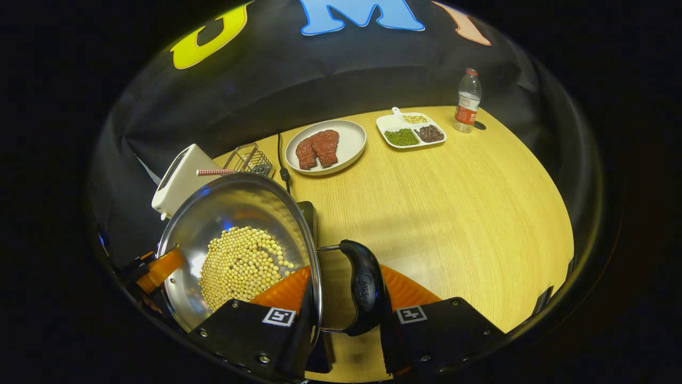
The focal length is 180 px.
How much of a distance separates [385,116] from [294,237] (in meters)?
0.442

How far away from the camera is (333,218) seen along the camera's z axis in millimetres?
301

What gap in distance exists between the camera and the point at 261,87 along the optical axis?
13.78 inches

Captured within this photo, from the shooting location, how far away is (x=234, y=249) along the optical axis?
0.182m

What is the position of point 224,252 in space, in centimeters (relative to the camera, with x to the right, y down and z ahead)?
(-16.1, 8.8, 18.1)

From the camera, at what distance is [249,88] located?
0.340 metres

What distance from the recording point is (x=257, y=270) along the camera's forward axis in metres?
0.162

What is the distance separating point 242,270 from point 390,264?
205 millimetres

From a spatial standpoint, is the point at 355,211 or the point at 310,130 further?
the point at 310,130

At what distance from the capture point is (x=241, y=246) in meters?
0.185

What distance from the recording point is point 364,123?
0.456 metres

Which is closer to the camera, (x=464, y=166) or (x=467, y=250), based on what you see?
(x=467, y=250)

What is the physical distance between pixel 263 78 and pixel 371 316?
22.20 inches

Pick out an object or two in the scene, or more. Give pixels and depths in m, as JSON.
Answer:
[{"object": "pot", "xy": [234, 221], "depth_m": 0.204}, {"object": "bottle", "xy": [467, 102], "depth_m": 0.271}, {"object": "wooden table", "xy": [453, 202], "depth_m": 0.261}]

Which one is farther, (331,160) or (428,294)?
(331,160)

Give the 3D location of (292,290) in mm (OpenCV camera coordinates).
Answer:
(-31, 68, 90)

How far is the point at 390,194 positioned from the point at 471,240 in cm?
17.6

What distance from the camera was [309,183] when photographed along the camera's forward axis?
36.2cm
